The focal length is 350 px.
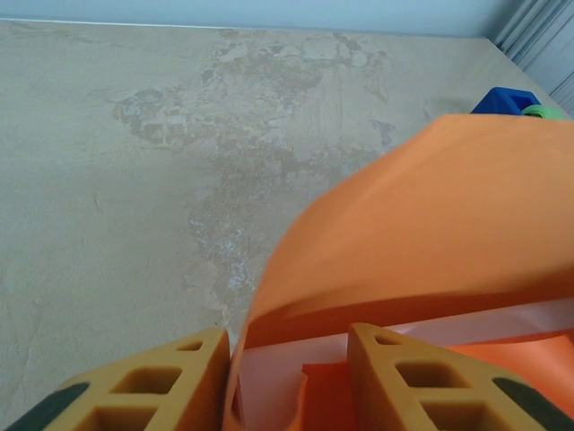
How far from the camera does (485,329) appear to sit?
0.346 feet

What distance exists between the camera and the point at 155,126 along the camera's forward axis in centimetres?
32.3

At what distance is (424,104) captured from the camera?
46.0cm

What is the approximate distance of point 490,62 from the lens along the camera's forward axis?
59.2 centimetres

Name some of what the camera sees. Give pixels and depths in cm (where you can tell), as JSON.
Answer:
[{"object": "tape dispenser", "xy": [507, 101], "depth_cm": 37.8}, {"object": "gift box", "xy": [279, 378], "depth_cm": 8.9}, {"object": "curled paper", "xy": [421, 225]}]

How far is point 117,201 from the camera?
0.27 metres

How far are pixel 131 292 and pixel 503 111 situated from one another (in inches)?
16.02

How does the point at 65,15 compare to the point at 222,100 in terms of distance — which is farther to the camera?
the point at 65,15

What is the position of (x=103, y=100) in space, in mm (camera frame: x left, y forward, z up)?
(168, 325, 106)

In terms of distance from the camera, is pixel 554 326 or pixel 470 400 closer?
pixel 470 400

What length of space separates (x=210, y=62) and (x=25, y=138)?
20.4 cm

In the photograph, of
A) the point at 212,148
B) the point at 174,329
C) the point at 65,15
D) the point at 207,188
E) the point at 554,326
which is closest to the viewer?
the point at 554,326

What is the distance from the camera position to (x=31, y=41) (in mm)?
344

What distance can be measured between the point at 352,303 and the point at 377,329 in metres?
0.01

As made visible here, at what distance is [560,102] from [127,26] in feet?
2.37

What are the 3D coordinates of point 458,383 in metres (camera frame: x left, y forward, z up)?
(-0.033, 0.065, -0.032)

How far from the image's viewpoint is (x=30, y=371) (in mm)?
196

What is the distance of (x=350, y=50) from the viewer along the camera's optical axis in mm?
492
